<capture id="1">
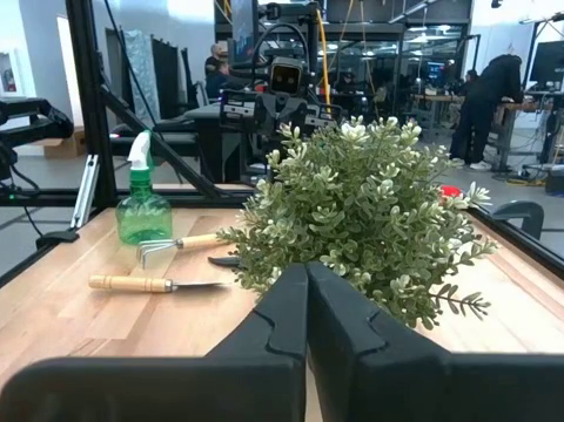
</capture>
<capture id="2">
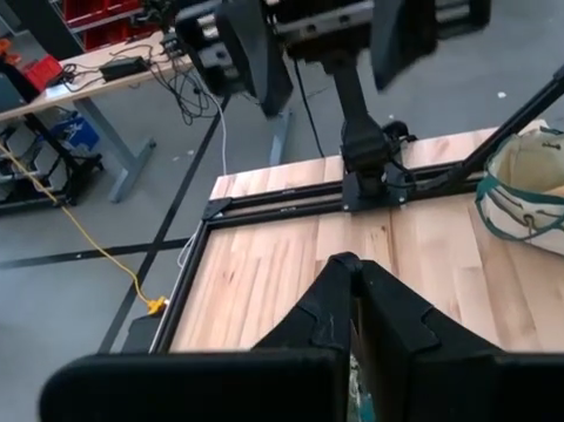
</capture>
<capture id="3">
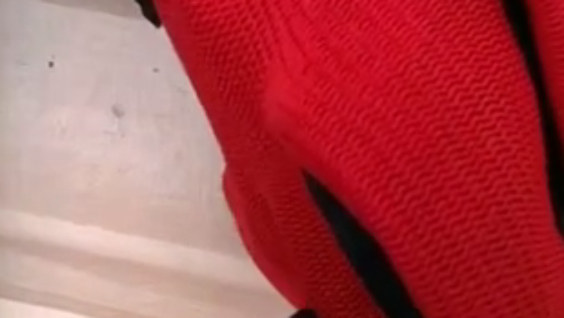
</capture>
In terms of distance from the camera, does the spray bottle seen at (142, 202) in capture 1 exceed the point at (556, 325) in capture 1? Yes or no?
Yes
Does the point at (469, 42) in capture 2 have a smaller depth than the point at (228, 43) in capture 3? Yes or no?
No
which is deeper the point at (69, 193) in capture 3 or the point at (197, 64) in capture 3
The point at (69, 193) in capture 3
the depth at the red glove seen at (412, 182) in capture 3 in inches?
2.4 in
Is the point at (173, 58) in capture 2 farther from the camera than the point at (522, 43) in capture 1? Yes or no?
No
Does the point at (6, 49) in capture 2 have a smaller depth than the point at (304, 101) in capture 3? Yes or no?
No
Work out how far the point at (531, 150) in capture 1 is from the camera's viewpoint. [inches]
185.7 in
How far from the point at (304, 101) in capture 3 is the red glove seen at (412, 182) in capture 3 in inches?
0.6 in
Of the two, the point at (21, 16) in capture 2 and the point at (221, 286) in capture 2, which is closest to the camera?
The point at (221, 286) in capture 2
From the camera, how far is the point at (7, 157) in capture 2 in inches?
102.5 in
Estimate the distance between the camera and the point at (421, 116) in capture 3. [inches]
2.4 in
